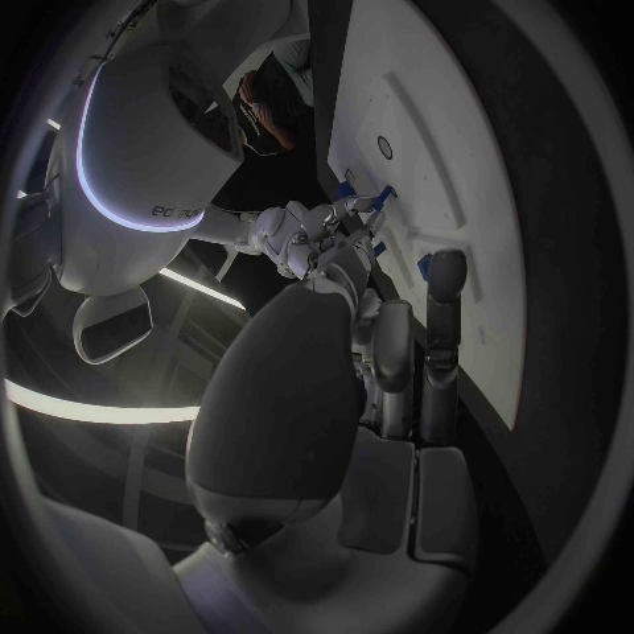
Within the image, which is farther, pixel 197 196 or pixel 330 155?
pixel 330 155

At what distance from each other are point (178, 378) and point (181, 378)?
41mm

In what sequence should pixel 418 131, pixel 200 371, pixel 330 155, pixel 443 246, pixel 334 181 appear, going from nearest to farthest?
pixel 418 131, pixel 443 246, pixel 330 155, pixel 334 181, pixel 200 371

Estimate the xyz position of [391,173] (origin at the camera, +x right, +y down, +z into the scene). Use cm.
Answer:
(7.1, -11.4, 14.8)

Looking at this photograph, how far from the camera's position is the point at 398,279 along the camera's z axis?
1.107 ft

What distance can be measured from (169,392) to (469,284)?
2.727 metres

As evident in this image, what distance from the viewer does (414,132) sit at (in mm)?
87

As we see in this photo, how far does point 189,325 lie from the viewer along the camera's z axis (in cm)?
247.6

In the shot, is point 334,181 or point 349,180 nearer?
point 349,180

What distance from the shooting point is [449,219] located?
107 mm

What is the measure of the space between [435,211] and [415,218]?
4.0cm

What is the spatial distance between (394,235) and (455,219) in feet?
0.526

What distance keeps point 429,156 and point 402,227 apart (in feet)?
0.410

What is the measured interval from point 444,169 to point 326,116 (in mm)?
204

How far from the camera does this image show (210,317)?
2.808m

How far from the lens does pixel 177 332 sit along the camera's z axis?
202.6 centimetres

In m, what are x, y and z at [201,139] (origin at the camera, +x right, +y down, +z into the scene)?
(-0.126, -0.153, 0.132)

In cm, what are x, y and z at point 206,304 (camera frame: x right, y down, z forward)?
(-196.6, -19.3, 280.2)

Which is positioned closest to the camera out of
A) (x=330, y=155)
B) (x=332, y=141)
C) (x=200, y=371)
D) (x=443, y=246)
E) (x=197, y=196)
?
(x=443, y=246)

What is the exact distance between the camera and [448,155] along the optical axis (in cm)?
8.0

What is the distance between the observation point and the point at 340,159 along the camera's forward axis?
268 millimetres

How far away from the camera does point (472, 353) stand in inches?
7.49

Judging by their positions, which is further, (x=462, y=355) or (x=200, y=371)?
(x=200, y=371)
